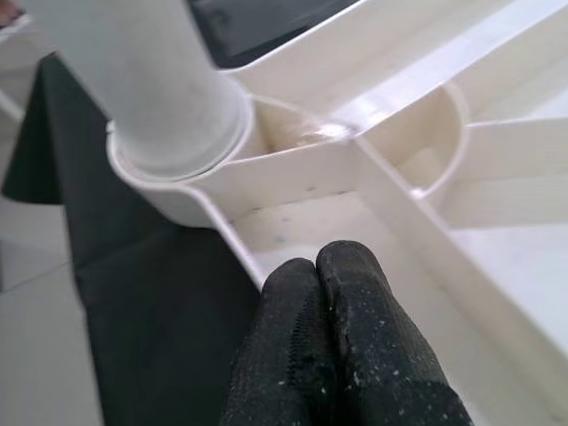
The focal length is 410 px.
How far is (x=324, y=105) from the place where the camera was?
198mm

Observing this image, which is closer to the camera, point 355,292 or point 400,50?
point 355,292

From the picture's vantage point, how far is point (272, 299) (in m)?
0.073

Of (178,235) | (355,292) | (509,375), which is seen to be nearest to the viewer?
(355,292)

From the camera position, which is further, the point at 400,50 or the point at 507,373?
the point at 400,50

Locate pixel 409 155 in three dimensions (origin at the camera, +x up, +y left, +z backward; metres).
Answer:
(0.024, -0.052, -0.171)

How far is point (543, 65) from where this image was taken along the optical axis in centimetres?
17.7

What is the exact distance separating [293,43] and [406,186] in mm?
90

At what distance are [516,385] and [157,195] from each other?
0.455 feet

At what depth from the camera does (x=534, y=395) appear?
12.3cm

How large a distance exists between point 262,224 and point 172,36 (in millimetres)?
80

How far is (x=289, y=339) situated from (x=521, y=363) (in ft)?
0.326

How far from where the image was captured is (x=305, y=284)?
0.249 feet

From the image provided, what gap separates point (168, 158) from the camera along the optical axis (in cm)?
15.0

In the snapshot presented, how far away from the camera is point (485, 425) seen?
0.121 meters

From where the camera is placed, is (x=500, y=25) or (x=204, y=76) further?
(x=500, y=25)

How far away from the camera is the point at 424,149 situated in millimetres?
173

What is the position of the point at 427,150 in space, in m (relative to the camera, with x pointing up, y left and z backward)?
(0.026, -0.060, -0.173)

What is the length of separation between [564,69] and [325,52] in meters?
0.104

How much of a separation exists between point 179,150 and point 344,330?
0.348 ft

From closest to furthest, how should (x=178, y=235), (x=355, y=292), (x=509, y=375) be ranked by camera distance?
(x=355, y=292) < (x=509, y=375) < (x=178, y=235)

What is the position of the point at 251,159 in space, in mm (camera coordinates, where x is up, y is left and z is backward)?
(20, 12, -152)

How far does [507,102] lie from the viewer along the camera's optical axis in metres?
0.174
